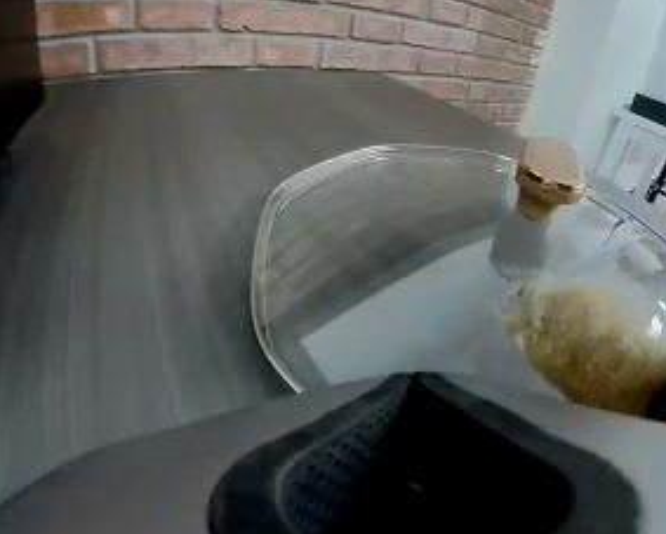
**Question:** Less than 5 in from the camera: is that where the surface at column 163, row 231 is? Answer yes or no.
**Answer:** No.

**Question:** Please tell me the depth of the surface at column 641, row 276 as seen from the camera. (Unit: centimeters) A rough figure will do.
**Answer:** Roughly 19 cm from the viewpoint.

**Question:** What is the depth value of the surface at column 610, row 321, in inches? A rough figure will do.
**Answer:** Approximately 3 in.

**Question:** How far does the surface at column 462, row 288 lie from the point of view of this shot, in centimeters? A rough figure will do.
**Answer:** I'd say 18 cm.

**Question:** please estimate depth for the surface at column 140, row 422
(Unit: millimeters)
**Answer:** I'd say 122 mm.

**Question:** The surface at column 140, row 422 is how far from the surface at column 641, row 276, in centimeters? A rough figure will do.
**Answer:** 28 cm

